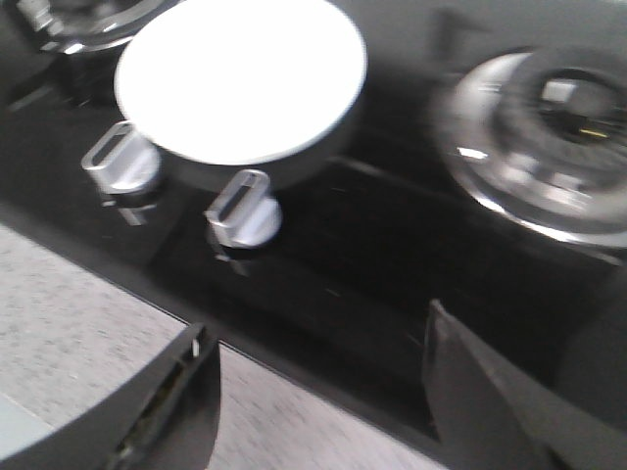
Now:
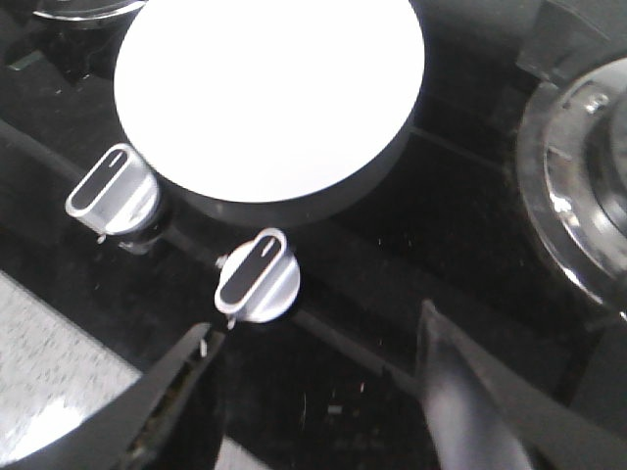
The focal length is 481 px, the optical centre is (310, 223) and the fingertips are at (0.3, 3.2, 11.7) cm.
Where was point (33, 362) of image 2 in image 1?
[50, 302]
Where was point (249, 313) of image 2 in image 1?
[238, 236]
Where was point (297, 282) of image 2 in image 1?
[278, 217]
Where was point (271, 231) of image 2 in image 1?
[253, 171]
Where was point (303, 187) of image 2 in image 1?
[276, 145]
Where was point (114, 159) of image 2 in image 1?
[121, 130]
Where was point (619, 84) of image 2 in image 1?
[506, 74]
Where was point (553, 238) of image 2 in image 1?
[462, 173]
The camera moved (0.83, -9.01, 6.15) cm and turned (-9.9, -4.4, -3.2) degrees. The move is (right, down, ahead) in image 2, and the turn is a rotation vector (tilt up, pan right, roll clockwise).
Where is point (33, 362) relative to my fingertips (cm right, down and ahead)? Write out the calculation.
In image 1: (50, 302)
Lens distortion: small
Without the rotation = (50, 302) rotated by (9.9, 4.4, 3.2) degrees = (97, 204)
Parallax in y = 204 - 362 = -158 px
Pixels from centre = 204 - 223 = -19 px
Depth = (focal length * move down - pixels from centre * move ahead) / parallax = (481 * (-9.01) - (-19) * 6.15) / (-158) = (-4333.81 - (-116.85)) / (-158) = -4216.96 / (-158) = 26.7 cm
Right of the camera ≈ -15.2 cm
Down from the camera ≈ 7.6 cm
From the fingertips = (right, down, depth) - fingertips = (-15.2, 7.6, 26.7) - (0.3, 3.2, 11.7) = (-15.5, 4.4, 15.0) cm
Is that point where the fingertips would close? no
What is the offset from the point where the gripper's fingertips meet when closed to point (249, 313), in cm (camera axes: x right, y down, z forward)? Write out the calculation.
In image 1: (238, 236)
Lens distortion: small
Without the rotation = (238, 236) rotated by (9.9, 4.4, 3.2) degrees = (277, 150)
Parallax in y = 150 - 313 = -163 px
Pixels from centre = 150 - 223 = -73 px
Depth = (focal length * move down - pixels from centre * move ahead) / parallax = (481 * (-9.01) - (-73) * 6.15) / (-163) = (-4333.81 - (-448.95)) / (-163) = -3884.86 / (-163) = 23.8 cm
Right of the camera = (x - centre x) * depth / focal length = (249 - 310) * 23.8 / 481 = -3.0 cm
Down from the camera = (y - centre y) * depth / focal length = (313 - 223) * 23.8 / 481 = 4.5 cm
From the fingertips = (right, down, depth) - fingertips = (-3.0, 4.5, 23.8) - (0.3, 3.2, 11.7) = (-3.3, 1.3, 12.1) cm
Is that point where the fingertips would close? no
